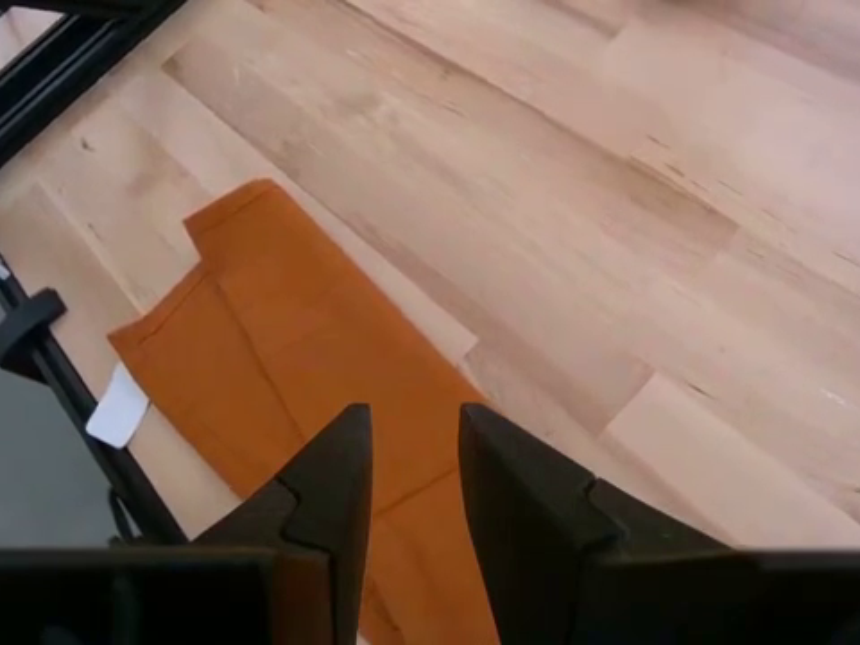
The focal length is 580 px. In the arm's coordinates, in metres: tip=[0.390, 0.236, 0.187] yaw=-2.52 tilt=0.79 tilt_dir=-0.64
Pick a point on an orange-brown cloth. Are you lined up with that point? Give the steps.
Orange-brown cloth: pixel (275, 341)
Where the gripper would land, going straight down: (507, 508)
Error right in the picture ~ -0.130 m
Error up in the picture ~ 0.100 m
Picture right, in the arm's axes = (cos(yaw), sin(yaw)) = (cos(-2.52), sin(-2.52)) = (-0.813, -0.582)
Picture up, in the arm's axes = (-sin(yaw), cos(yaw)) = (0.582, -0.813)
Move = error right * picture right + error up * picture up = -0.130 * (-0.813, -0.582) + 0.100 * (0.582, -0.813) = (0.164, -0.006) m
Target = tip + move = (0.390, 0.236) + (0.164, -0.006) = (0.554, 0.230) m
Distance to move = sqrt(0.164**2 + (-0.006)**2) = 0.164 m
Lined up (within 0.02 m)? 0.164 >= 0.02, so no
